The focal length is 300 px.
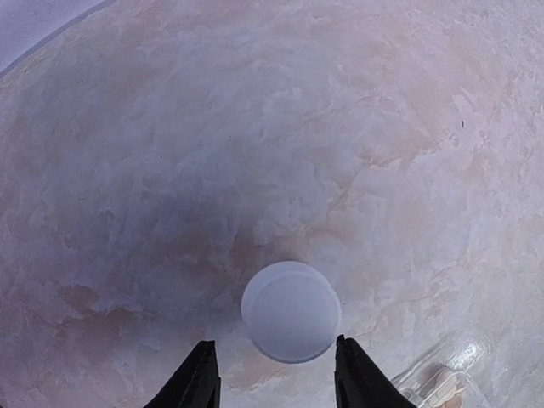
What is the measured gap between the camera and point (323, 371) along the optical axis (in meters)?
0.133

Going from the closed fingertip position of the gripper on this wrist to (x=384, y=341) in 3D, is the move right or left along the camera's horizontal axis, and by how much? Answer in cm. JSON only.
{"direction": "right", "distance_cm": 5.6}

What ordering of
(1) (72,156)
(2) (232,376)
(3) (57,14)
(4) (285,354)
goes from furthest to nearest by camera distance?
(3) (57,14) > (1) (72,156) > (2) (232,376) > (4) (285,354)

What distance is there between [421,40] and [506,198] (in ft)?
0.405

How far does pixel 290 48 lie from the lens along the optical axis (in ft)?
0.550

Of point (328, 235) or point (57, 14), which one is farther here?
point (57, 14)

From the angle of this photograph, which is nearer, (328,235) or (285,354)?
(285,354)

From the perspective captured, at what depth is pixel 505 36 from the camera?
0.183 metres

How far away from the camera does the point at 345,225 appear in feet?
0.484

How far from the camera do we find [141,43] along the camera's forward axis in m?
0.168

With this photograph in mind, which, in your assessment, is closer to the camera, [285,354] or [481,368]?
[285,354]

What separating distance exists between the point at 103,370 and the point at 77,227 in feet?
0.265

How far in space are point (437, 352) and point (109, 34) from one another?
0.964 feet

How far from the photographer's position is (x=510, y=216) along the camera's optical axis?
151mm

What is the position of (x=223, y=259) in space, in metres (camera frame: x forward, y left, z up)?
(0.143, 0.024, -0.027)

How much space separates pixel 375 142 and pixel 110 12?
8.51 inches

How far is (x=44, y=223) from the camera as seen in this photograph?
0.143 metres

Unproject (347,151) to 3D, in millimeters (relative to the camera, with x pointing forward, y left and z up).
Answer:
(155, -39, 28)

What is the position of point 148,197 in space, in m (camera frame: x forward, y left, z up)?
(0.148, 0.065, 0.004)

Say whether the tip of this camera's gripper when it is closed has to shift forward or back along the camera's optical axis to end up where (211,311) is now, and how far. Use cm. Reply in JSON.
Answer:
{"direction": "forward", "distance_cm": 4.3}

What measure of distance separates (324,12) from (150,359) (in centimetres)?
23.7

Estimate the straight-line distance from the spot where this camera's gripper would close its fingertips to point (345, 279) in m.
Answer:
0.061

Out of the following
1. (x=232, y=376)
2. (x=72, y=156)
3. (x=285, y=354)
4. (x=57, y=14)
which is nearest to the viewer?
(x=285, y=354)

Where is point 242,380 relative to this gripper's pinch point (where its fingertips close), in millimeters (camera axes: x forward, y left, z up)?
(37, 16, -36)

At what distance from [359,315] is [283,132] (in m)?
0.103

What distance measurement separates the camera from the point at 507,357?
133 mm

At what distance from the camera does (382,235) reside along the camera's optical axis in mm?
147
